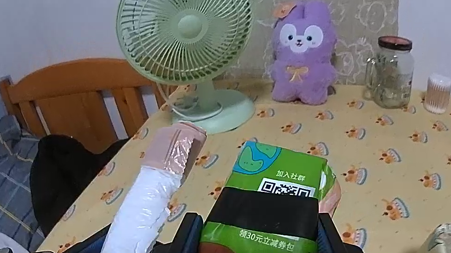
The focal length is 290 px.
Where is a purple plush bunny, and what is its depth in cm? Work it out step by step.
Location: (303, 61)
Edges: (273, 52), (333, 52)
Size in the image = 333 - 273 = 60 px
True size: about 12.4 cm
Distance from the camera = focal length * true size / size in the image = 290 * 12.4 / 60 = 59.9 cm
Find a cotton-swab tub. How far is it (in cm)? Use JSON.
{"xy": [439, 94], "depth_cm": 49.5}
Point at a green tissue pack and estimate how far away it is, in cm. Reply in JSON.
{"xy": [268, 228], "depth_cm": 10.7}
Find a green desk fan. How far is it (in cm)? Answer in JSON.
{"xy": [185, 38], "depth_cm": 38.4}
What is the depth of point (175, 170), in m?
0.14
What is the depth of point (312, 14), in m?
0.55
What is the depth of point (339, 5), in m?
0.56
